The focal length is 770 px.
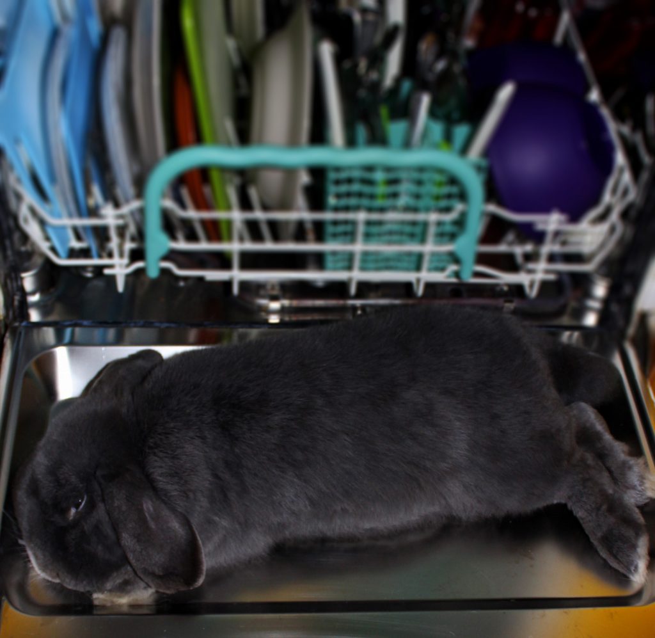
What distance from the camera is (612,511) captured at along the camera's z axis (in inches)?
37.8

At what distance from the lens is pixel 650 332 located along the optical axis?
112 centimetres

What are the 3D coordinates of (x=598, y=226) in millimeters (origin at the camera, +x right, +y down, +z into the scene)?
(343, -117, 972)

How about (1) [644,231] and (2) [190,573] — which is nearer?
(2) [190,573]

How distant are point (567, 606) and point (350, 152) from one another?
1.93 ft

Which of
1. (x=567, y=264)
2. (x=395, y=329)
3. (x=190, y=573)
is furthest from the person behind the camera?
(x=567, y=264)

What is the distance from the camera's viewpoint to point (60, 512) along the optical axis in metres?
0.85

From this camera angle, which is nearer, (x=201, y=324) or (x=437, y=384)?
(x=437, y=384)

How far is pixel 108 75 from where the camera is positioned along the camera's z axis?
3.05ft

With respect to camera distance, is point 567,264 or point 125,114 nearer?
point 125,114

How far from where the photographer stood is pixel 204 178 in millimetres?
1102

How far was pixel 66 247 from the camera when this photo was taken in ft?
3.49

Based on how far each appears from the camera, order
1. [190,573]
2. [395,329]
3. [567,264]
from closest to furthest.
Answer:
[190,573] < [395,329] < [567,264]

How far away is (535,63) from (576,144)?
0.15m

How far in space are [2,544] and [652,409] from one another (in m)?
0.87

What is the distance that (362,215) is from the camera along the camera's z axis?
3.08ft

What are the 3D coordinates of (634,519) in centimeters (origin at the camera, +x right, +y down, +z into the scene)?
(38, 25, 96)

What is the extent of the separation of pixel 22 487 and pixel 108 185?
424 millimetres

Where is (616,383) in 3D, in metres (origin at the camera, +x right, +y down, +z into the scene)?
(0.41, 0.09, 1.09)

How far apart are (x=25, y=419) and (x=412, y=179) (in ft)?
1.95

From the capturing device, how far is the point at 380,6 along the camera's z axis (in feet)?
3.99

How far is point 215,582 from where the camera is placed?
36.0 inches

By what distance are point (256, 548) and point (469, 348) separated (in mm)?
352
